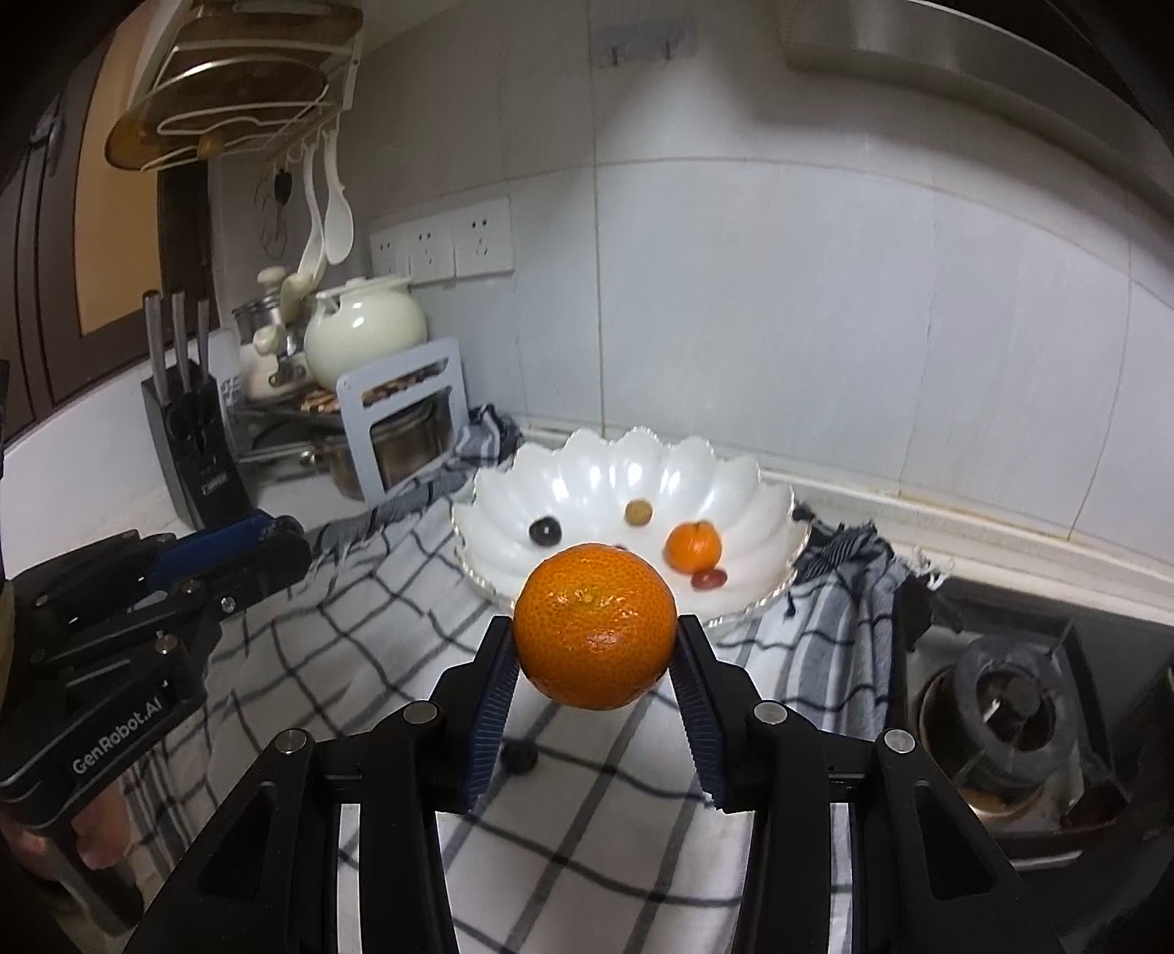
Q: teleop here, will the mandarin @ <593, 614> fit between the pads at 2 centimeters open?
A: no
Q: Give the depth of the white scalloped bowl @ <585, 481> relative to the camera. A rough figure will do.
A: 46 centimeters
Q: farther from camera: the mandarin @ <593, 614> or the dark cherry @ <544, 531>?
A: the dark cherry
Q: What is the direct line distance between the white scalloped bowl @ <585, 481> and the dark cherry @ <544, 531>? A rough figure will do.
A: 8 centimeters
